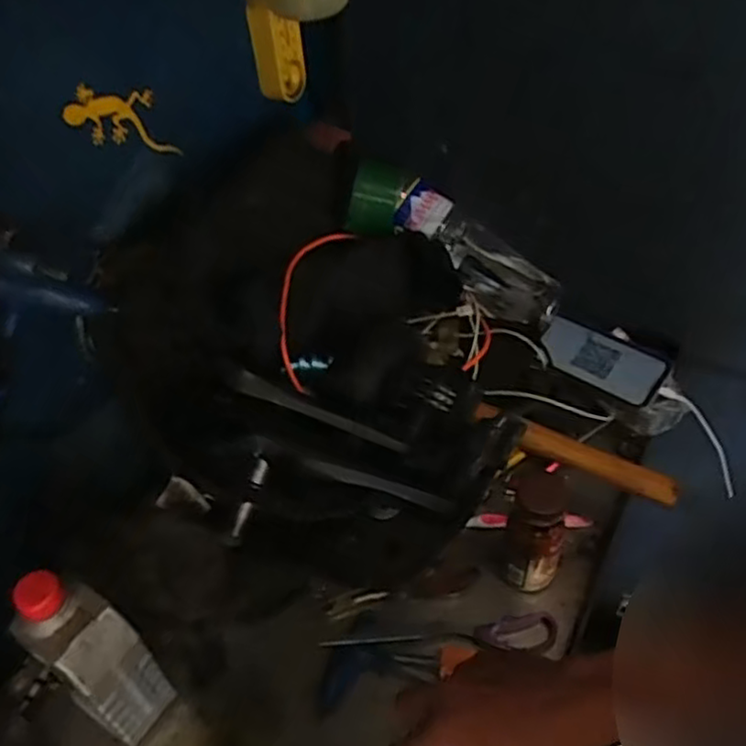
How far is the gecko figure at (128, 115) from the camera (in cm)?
55.4
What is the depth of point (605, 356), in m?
0.77
